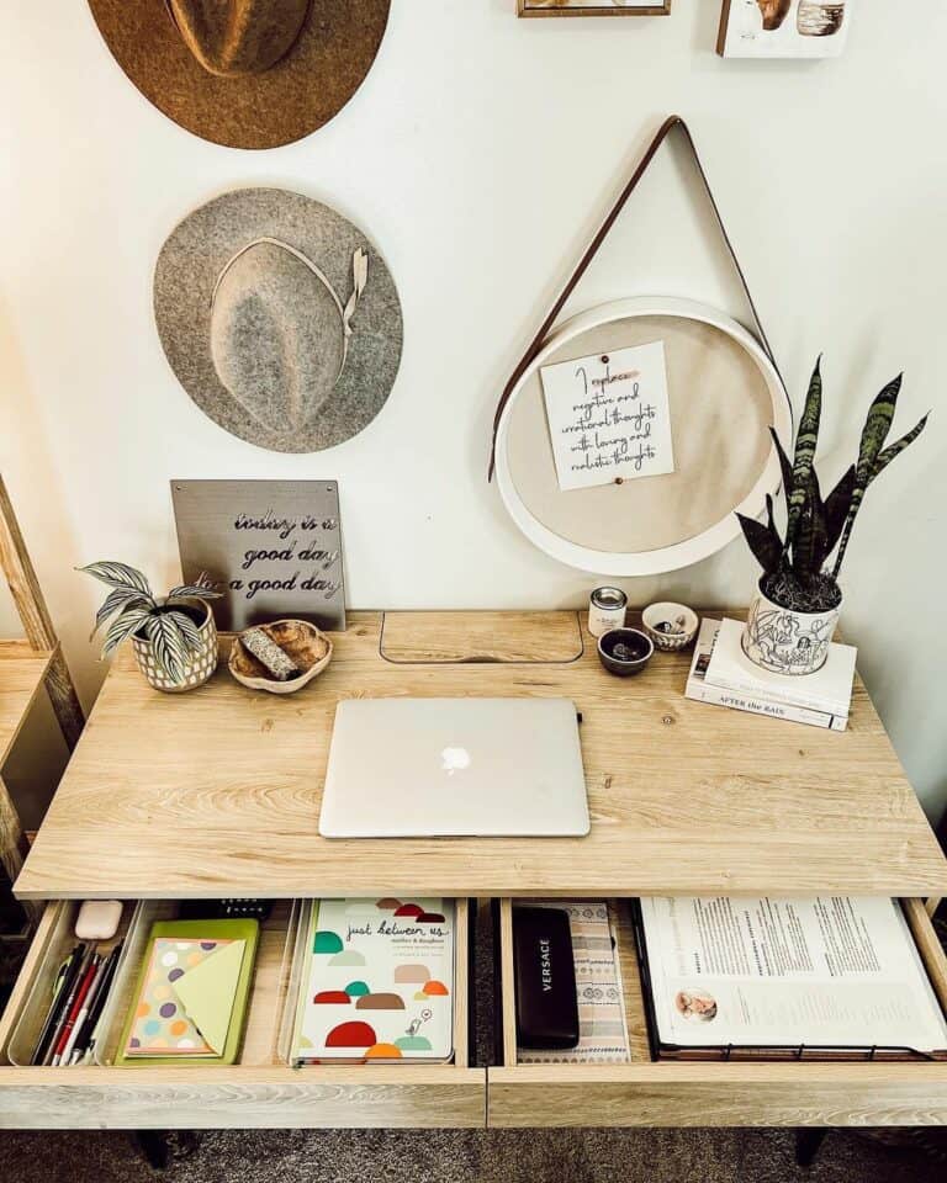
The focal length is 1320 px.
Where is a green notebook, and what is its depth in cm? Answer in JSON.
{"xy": [191, 993], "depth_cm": 156.7}
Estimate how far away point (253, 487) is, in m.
1.748
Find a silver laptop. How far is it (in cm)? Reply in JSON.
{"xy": [453, 768], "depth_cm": 163.6}
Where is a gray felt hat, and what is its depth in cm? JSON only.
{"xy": [278, 319], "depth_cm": 156.9}
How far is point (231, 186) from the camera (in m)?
1.519
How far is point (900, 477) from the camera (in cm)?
173.8
